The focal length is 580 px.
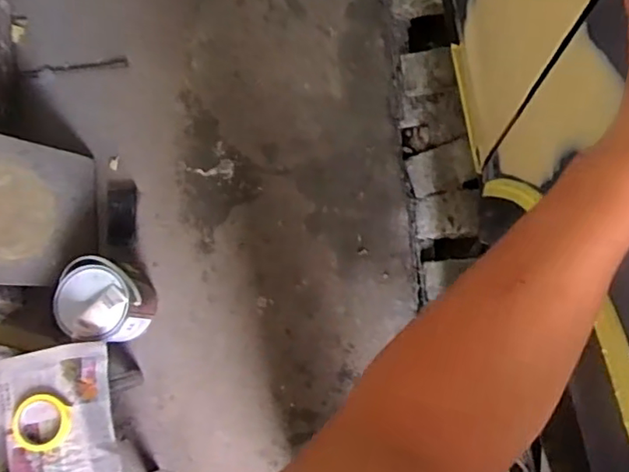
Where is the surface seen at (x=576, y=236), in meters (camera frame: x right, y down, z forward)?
(0.141, 0.000, 0.303)

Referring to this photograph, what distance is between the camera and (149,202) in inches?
56.98

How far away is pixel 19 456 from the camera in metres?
1.100

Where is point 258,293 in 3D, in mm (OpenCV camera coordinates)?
(-133, 138, 1397)

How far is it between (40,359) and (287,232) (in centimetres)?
58.5

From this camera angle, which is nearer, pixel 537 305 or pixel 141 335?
pixel 537 305

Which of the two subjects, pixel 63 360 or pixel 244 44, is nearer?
pixel 63 360

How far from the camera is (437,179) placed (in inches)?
57.53

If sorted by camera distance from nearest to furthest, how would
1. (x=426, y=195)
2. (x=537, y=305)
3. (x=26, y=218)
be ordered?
(x=537, y=305) < (x=26, y=218) < (x=426, y=195)

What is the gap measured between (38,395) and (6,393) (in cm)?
7.2

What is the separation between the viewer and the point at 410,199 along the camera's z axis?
1.441m

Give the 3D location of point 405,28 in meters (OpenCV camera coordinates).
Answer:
(0.247, -0.560, 1.544)

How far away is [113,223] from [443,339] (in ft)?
4.230

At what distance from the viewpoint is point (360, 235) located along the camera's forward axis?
54.69 inches

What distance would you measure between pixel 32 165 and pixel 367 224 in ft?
2.531

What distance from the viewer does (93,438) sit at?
113.9 cm

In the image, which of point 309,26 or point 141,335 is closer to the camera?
point 141,335

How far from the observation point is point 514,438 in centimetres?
30.3

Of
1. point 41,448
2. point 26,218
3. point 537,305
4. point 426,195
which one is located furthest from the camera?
point 426,195

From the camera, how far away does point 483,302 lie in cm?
30.6

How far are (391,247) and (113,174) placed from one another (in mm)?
711

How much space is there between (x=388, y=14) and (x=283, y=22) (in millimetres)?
283

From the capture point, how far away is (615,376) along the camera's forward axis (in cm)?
44.6
